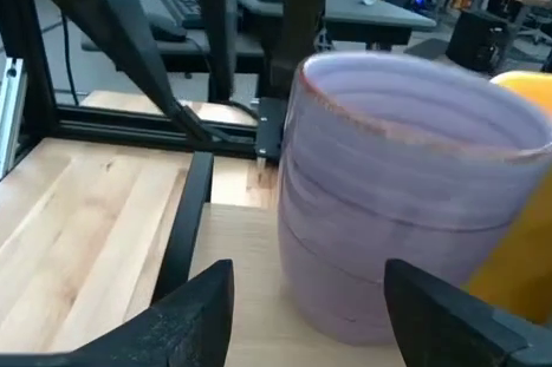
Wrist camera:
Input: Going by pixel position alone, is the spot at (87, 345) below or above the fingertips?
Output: Below.
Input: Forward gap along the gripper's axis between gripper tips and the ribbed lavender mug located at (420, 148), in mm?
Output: Approx. 5 millimeters.
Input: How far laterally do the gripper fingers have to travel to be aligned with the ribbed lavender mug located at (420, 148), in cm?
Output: Right by 2.7 centimeters.
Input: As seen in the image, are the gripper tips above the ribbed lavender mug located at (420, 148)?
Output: No.
